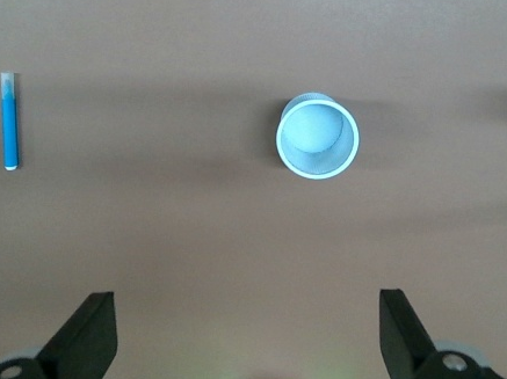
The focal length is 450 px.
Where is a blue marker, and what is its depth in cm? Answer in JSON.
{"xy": [9, 122], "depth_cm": 58.7}
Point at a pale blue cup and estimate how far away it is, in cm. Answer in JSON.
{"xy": [316, 137], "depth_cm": 58.1}
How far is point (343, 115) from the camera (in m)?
0.502
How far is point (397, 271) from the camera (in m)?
0.630
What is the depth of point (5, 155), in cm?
59.7
